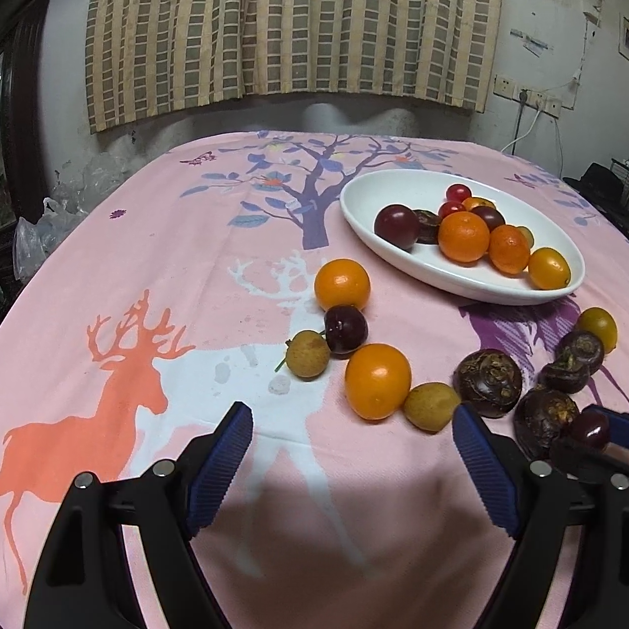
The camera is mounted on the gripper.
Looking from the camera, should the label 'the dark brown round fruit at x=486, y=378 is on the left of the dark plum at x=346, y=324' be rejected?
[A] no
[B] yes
[B] yes
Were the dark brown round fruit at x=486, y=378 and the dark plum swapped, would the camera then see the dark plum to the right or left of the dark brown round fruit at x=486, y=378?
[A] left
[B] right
[B] right
